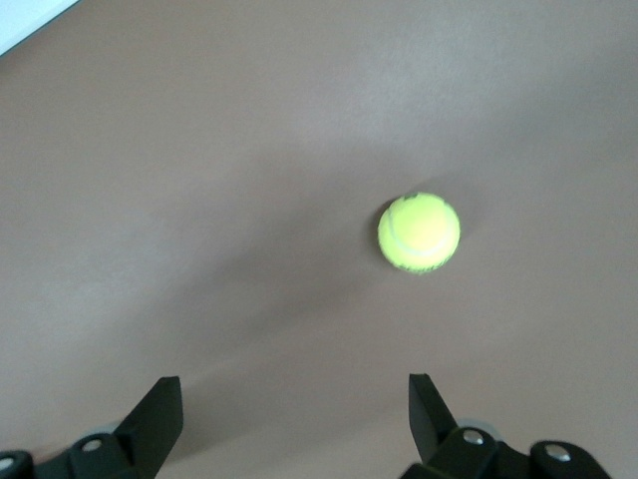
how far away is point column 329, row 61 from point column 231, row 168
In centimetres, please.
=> roughly 12.7 cm
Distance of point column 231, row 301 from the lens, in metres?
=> About 0.387 m from the camera.
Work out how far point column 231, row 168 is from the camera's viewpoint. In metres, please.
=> Looks like 0.356 m.
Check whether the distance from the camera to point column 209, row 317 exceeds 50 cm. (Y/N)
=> N
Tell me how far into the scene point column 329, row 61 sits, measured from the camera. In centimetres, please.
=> Close to 32.9 cm.
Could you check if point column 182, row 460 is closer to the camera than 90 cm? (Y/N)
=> Y
